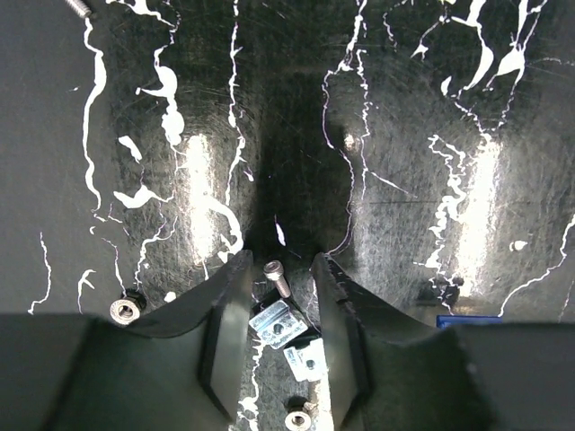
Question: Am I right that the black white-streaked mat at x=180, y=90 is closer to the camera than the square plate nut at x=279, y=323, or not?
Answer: yes

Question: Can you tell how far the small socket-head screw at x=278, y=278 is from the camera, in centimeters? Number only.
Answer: 15.3

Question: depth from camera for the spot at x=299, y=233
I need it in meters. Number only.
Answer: 0.148

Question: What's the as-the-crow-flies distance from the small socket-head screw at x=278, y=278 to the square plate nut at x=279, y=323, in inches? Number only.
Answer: 0.8

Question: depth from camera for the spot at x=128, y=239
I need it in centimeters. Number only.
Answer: 15.0

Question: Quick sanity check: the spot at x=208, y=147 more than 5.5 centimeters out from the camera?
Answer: yes

